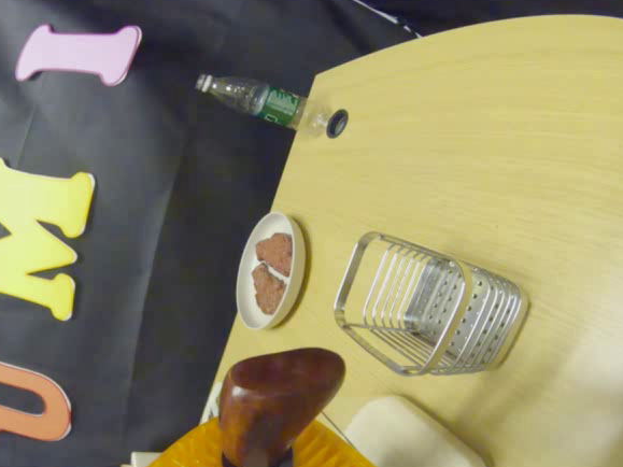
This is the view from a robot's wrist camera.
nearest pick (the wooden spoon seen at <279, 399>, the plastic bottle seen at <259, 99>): the wooden spoon
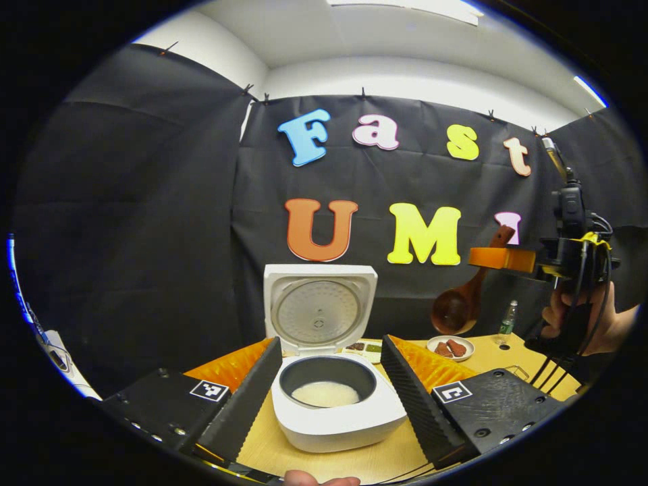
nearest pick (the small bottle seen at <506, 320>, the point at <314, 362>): the point at <314, 362>
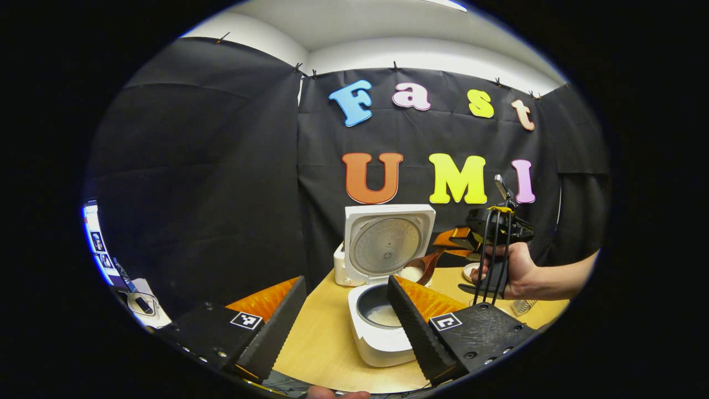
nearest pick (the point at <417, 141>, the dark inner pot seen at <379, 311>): the dark inner pot seen at <379, 311>
